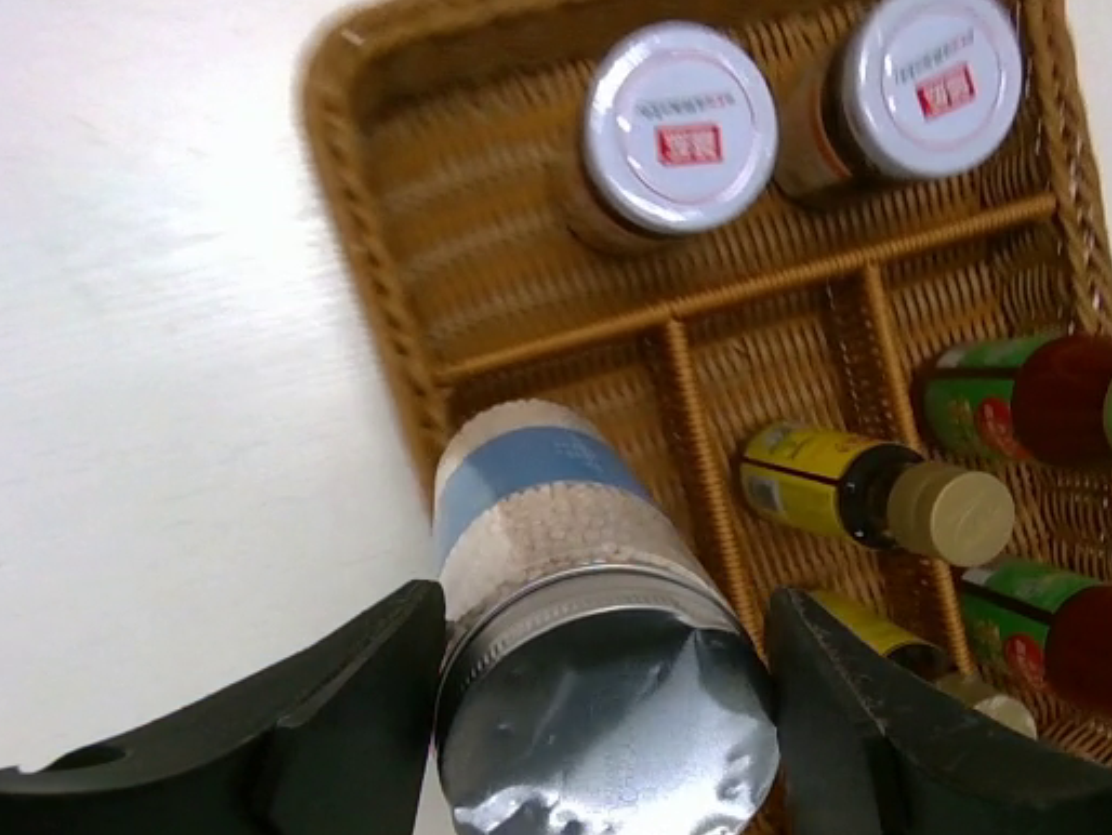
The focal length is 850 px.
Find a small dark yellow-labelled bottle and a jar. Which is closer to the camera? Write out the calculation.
Small dark yellow-labelled bottle: pixel (823, 481), depth ≈ 29.8 cm
Jar: pixel (676, 154), depth ≈ 26.6 cm
Comparison: 26.6 < 29.8
Closer to the camera: jar
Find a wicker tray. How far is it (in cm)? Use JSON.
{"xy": [444, 91], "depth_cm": 33.3}
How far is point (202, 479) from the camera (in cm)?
34.2
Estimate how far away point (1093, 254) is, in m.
0.349
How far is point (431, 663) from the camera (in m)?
0.134
